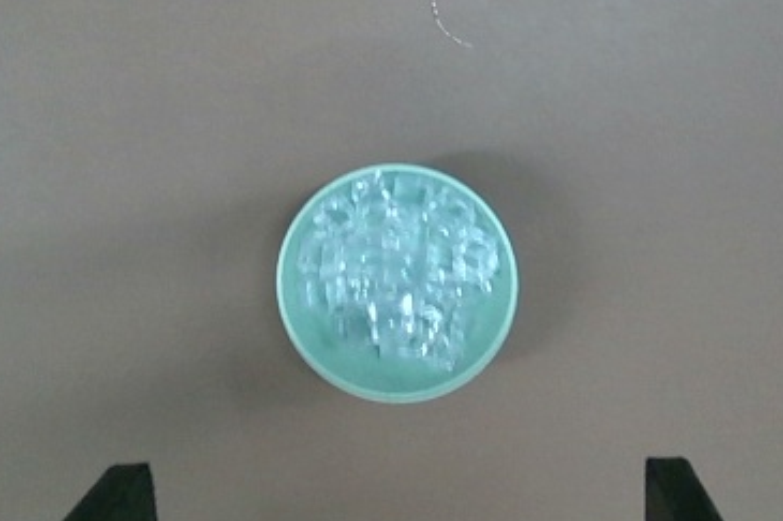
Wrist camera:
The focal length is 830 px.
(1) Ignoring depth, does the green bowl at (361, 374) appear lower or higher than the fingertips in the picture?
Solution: In the picture, the green bowl at (361, 374) appears higher than the fingertips.
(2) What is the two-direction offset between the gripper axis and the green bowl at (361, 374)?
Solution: Move the gripper 4.0 centimeters to the left and 9.2 centimeters down.
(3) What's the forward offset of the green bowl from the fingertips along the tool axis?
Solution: The green bowl is 30.6 centimeters ahead.
